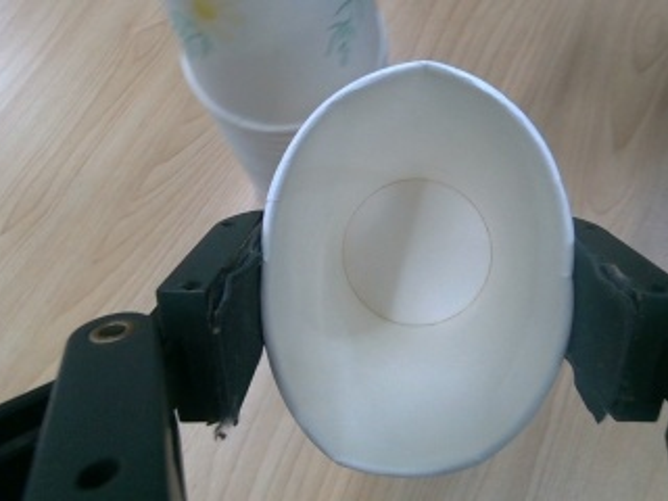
Prompt: Can I get the width of the single paper cup located at x=416, y=314?
a) 3 centimeters
b) 2 centimeters
c) 12 centimeters
d) 6 centimeters
Response: d) 6 centimeters

